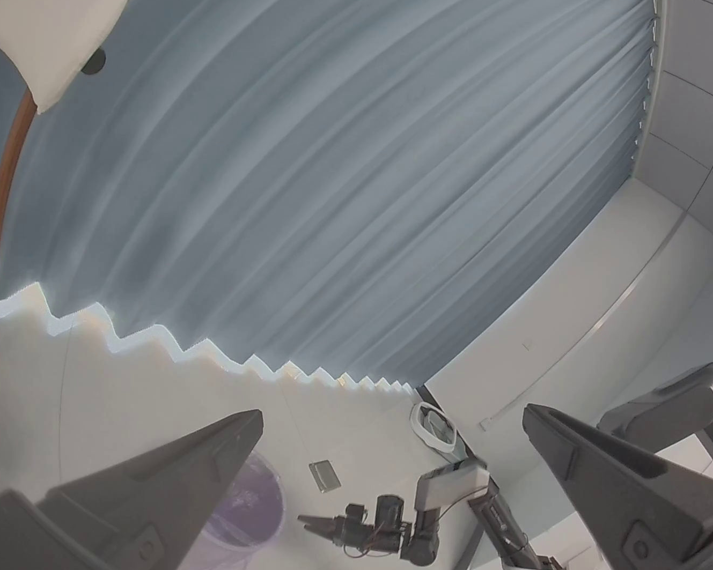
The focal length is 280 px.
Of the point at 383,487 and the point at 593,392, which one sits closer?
the point at 383,487

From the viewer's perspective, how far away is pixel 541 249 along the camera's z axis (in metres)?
1.575

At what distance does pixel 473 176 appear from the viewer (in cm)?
89.3

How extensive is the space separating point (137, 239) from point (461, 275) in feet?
4.197

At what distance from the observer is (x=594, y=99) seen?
854 millimetres

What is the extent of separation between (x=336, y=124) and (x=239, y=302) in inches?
23.77

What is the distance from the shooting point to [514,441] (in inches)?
67.19

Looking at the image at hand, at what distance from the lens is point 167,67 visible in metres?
0.352

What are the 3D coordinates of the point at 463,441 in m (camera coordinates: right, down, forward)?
(0.803, 1.224, 1.898)

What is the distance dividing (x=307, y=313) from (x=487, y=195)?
83.4 centimetres

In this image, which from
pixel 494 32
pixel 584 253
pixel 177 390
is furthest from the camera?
pixel 584 253

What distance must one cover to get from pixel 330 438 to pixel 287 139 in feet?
3.795

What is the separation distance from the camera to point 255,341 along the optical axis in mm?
955

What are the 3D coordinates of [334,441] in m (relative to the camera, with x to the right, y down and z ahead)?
(-0.108, 0.694, 1.147)

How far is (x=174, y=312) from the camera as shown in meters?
0.775

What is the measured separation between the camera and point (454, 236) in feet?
3.539

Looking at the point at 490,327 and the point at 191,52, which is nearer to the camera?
the point at 191,52

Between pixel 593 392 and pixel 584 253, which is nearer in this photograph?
pixel 593 392

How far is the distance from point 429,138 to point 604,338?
6.474ft

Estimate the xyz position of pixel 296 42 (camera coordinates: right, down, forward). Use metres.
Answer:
(-0.136, -0.493, 0.452)

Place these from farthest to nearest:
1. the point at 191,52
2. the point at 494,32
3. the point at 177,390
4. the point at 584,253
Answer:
the point at 584,253 → the point at 177,390 → the point at 494,32 → the point at 191,52

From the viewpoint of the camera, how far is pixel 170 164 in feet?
1.687

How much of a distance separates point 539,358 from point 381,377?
1201mm
